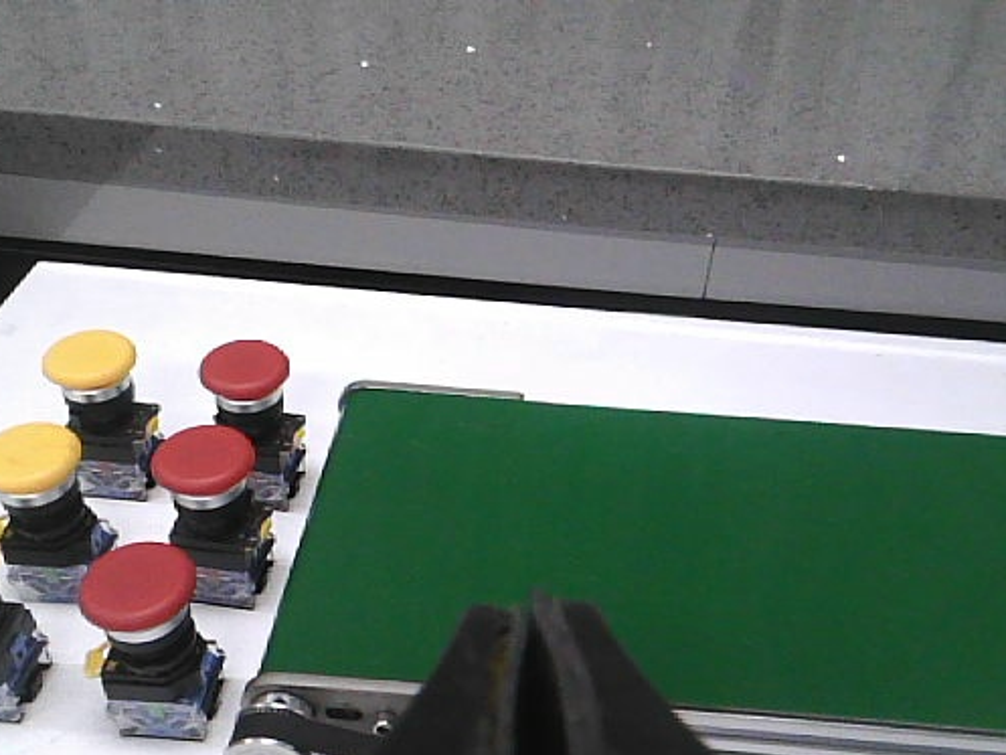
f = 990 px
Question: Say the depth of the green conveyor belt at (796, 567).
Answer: The camera sees the green conveyor belt at (796, 567) at a depth of 36.5 centimetres.

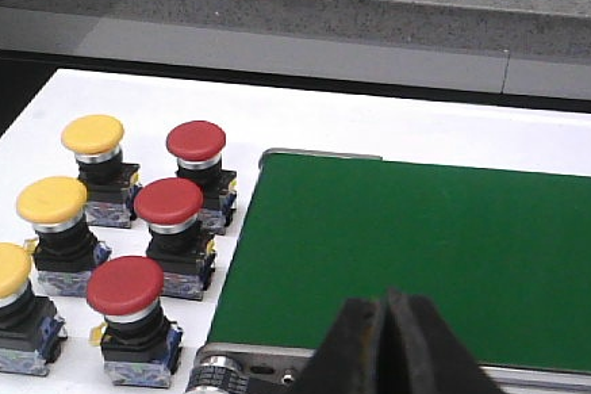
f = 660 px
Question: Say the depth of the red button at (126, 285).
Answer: The camera sees the red button at (126, 285) at a depth of 34.0 centimetres.

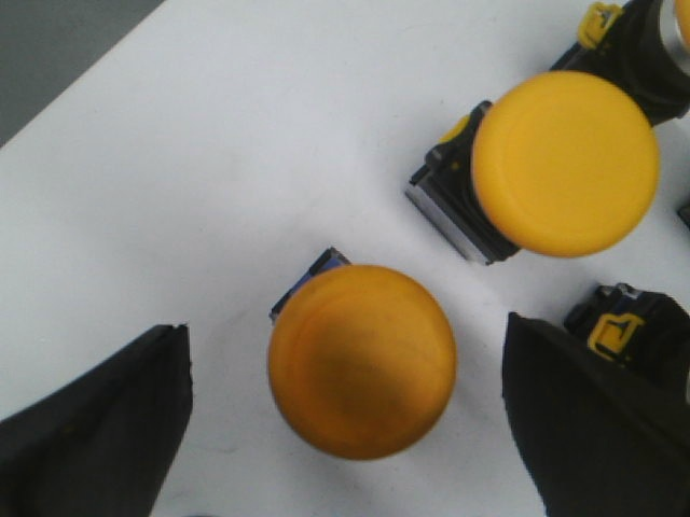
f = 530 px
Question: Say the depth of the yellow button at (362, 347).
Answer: The camera sees the yellow button at (362, 347) at a depth of 10.4 centimetres.

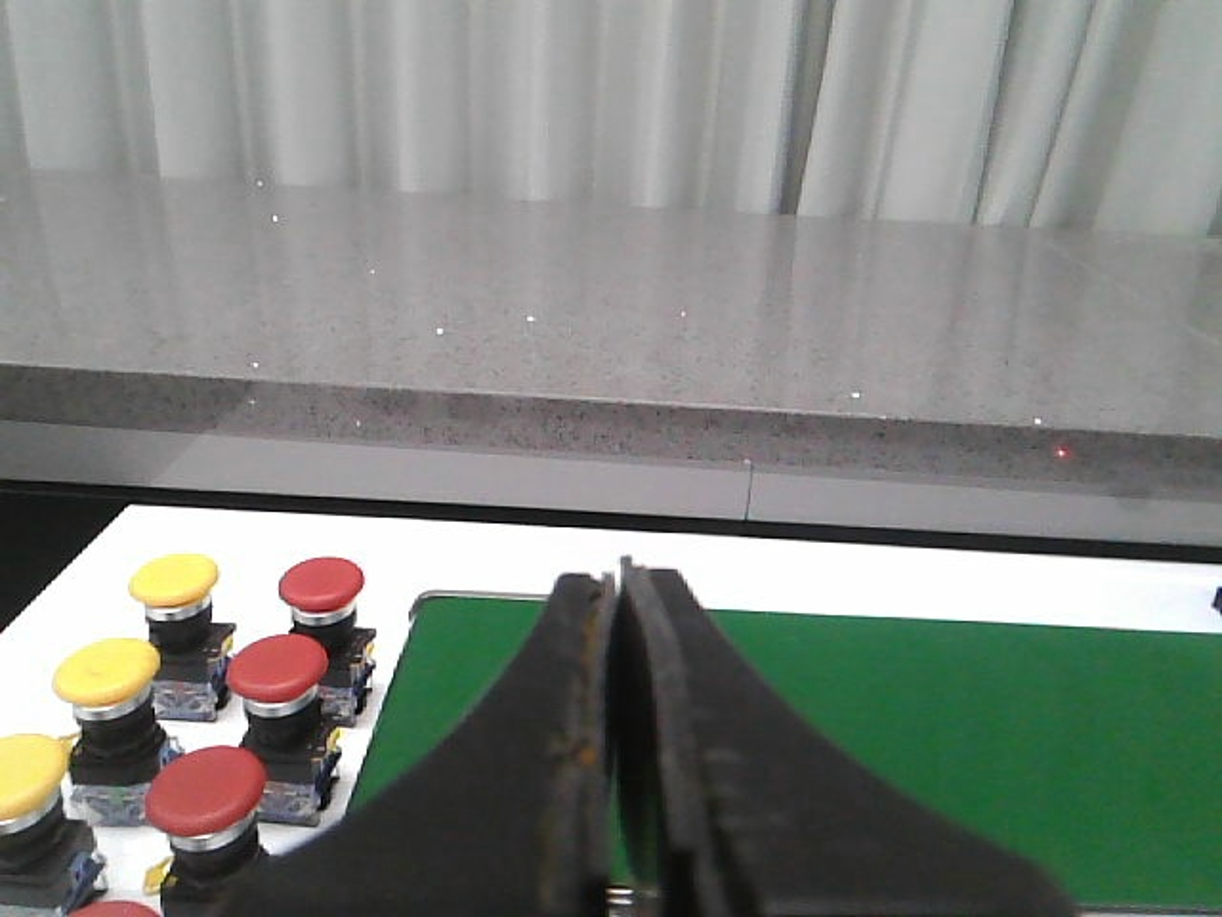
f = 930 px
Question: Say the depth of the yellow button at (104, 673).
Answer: The camera sees the yellow button at (104, 673) at a depth of 37.0 centimetres.

